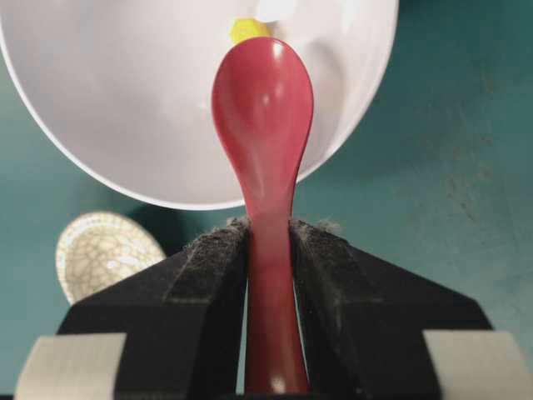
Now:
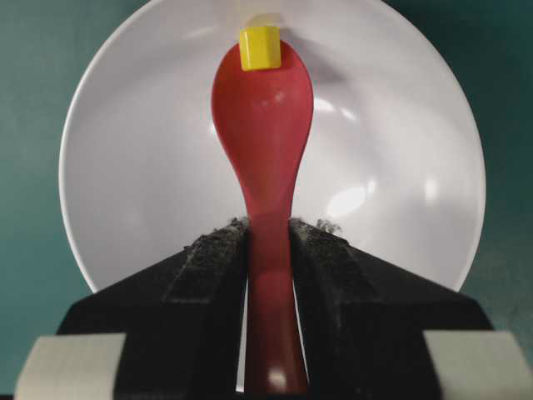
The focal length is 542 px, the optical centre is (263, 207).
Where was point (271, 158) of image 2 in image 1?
moved
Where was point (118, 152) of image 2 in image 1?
out of view
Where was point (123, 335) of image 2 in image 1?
on the gripper
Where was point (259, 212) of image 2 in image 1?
moved
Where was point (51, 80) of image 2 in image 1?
out of view
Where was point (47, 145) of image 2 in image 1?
out of view
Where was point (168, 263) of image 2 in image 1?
on the gripper
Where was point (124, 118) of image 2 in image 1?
out of view
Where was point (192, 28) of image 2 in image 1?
out of view
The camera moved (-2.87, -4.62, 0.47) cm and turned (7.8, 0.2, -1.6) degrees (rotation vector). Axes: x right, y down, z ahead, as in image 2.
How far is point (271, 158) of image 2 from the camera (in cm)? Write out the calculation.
Same point in image 1: it moved, so can't triangulate
Estimated depth ≈ 15.2 cm
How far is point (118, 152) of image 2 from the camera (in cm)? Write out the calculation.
Same point in image 1: out of view, so can't triangulate
Estimated depth ≈ 21.0 cm
